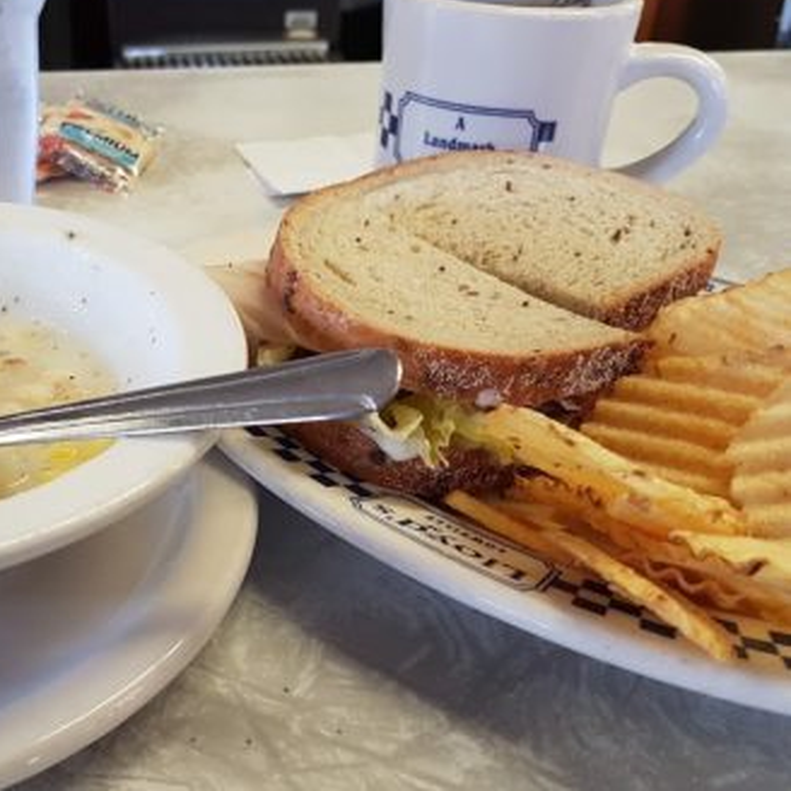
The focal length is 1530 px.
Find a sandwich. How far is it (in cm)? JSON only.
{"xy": [469, 297], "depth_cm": 43.6}
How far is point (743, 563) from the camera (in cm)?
32.2
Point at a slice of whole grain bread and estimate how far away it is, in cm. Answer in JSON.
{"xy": [430, 305], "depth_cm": 42.7}
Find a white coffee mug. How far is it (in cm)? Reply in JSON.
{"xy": [524, 68], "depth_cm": 48.6}
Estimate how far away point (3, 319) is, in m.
0.422
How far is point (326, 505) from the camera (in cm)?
36.0
